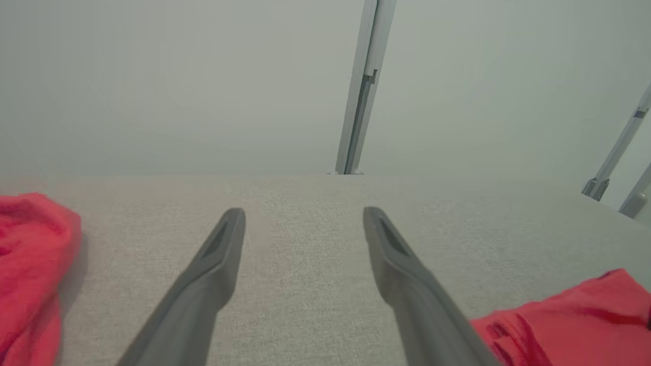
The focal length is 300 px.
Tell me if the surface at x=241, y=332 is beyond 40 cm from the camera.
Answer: no
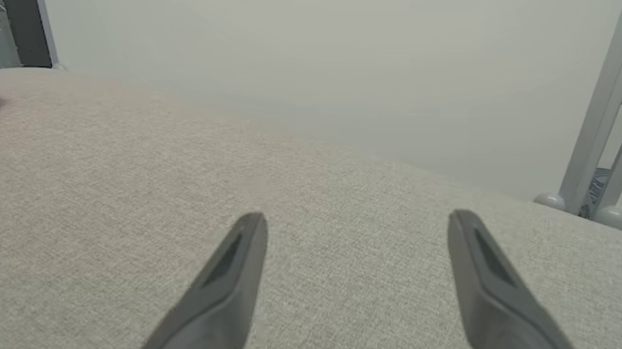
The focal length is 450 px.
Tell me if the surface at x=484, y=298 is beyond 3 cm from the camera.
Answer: yes
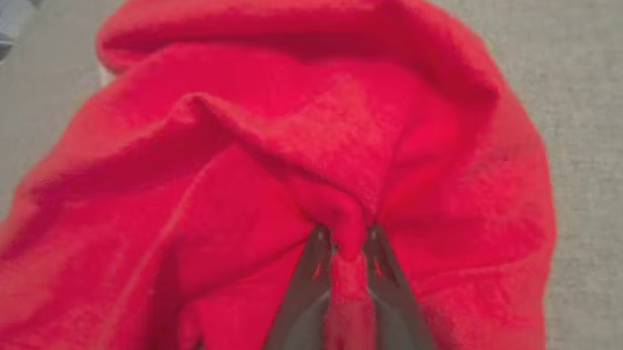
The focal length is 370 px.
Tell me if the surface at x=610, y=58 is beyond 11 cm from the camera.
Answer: yes
